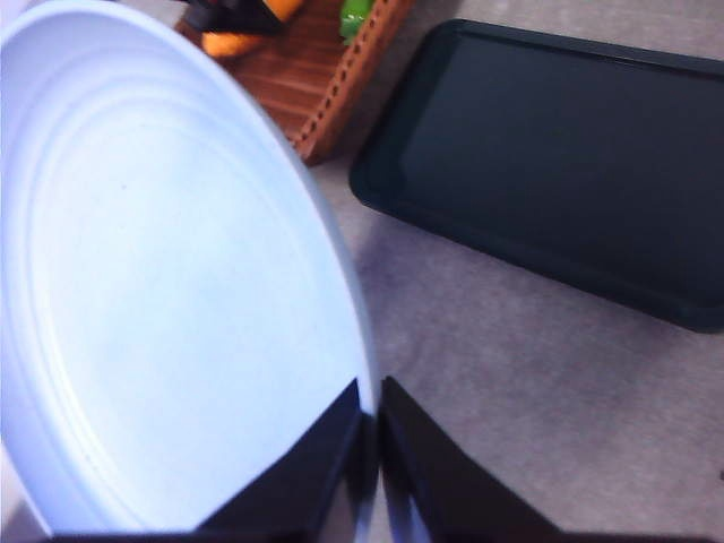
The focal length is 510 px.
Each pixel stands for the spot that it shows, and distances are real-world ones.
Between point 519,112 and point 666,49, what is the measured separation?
9.8 centimetres

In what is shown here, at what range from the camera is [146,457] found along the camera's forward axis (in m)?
0.194

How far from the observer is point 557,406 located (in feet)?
0.939

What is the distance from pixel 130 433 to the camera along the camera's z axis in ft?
0.654

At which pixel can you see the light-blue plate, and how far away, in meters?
[170, 283], 0.177 meters

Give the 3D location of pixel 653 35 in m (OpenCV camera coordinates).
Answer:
(0.186, -0.155, 0.338)

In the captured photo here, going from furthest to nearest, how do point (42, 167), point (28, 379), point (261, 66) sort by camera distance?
point (261, 66), point (28, 379), point (42, 167)

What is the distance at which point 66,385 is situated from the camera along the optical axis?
216mm

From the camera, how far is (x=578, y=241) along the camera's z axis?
0.309 m

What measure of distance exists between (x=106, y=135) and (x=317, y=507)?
156 millimetres

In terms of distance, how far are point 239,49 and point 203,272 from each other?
368 millimetres

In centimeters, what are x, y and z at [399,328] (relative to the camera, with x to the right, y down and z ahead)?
(1.9, 3.9, 33.6)

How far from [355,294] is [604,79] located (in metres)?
0.308

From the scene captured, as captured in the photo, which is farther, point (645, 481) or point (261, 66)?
point (261, 66)

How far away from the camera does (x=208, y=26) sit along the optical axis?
16.93 inches

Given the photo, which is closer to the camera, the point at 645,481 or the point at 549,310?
the point at 645,481

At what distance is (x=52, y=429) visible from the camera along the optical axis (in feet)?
0.699

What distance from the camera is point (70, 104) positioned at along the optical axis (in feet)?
0.582
